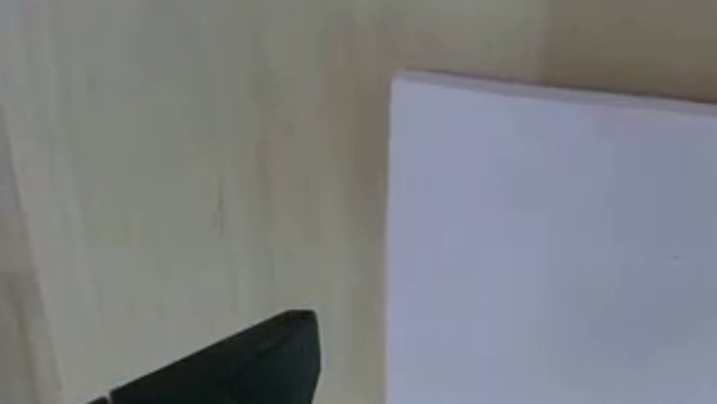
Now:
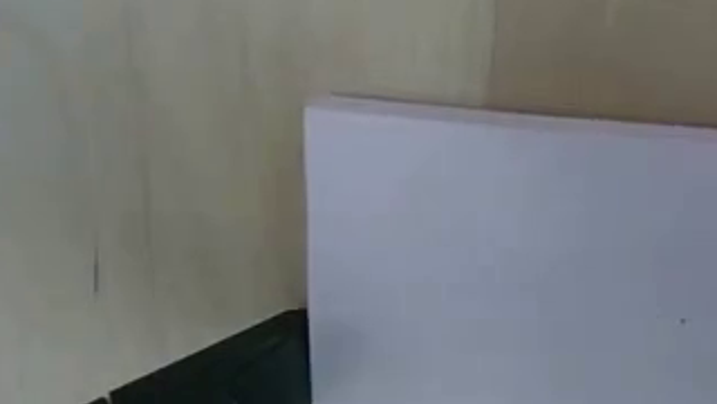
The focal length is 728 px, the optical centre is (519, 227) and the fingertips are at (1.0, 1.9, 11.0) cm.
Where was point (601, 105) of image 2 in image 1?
[633, 79]
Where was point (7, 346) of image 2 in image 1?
[147, 277]
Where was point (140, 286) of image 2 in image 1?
[254, 227]
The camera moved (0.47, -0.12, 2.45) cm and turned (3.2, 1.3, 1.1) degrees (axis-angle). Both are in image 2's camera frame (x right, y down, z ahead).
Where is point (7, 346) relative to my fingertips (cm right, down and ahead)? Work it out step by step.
In image 1: (147, 277)
Lens distortion: small
Corrected for the turn = (147, 277) rotated by (-3.2, -1.3, -1.1) degrees = (125, 326)
Parallax in x = 125 - 7 = 118 px
Pixels from centre = 125 - 519 = -394 px
Depth = (focal length * move right - pixels from centre * move ahead) / parallax = (728 * 0.47 - (-394) * 2.45) / 118 = (342.16 - (-965.3)) / 118 = 1307.46 / 118 = 11.1 cm
Right of the camera = (x - centre x) * depth / focal length = (7 - 519) * 11.1 / 728 = -7.8 cm
Down from the camera = (y - centre y) * depth / focal length = (346 - 227) * 11.1 / 728 = 1.8 cm
From the fingertips = (right, down, depth) - fingertips = (-7.8, 1.8, 11.1) - (1.0, 1.9, 11.0) = (-8.8, -0.1, 0.1) cm
Would closing now pinch that exact spot? no
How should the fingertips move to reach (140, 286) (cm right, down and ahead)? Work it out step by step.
In image 1: (254, 227)
Lens distortion: small
Corrected for the turn = (254, 227) rotated by (-3.2, -1.3, -1.1) degrees = (235, 273)
Parallax in x = 235 - 140 = 95 px
Pixels from centre = 235 - 519 = -284 px
Depth = (focal length * move right - pixels from centre * move ahead) / parallax = (728 * 0.47 - (-284) * 2.45) / 95 = (342.16 - (-695.8)) / 95 = 1037.96 / 95 = 10.9 cm
Right of the camera = (x - centre x) * depth / focal length = (140 - 519) * 10.9 / 728 = -5.7 cm
Down from the camera = (y - centre y) * depth / focal length = (286 - 227) * 10.9 / 728 = 0.9 cm
From the fingertips = (right, down, depth) - fingertips = (-5.7, 0.9, 10.9) - (1.0, 1.9, 11.0) = (-6.7, -1.0, -0.1) cm
Would closing now pinch that exact spot? no
